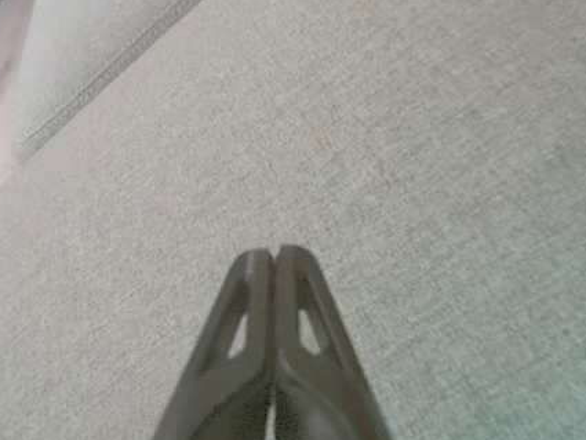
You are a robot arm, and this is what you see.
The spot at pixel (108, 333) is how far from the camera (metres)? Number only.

0.22

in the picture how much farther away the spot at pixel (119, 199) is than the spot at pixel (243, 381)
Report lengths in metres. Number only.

0.19

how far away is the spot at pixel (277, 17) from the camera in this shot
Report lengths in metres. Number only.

0.29

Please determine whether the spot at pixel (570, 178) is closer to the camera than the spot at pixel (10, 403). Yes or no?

yes

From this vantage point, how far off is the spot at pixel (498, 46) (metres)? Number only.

0.19

